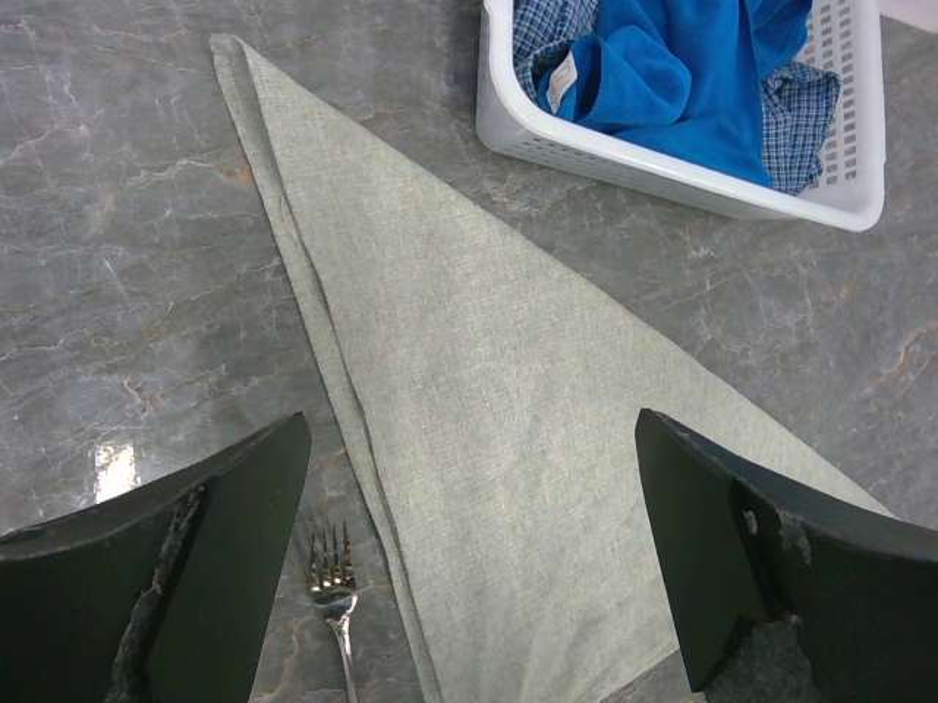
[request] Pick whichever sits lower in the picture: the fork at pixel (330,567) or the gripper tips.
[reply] The fork at pixel (330,567)
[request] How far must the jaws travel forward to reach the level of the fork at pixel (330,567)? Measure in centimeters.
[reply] 4 cm
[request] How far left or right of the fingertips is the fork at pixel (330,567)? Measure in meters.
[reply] Left by 0.09 m
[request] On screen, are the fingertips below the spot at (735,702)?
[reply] No
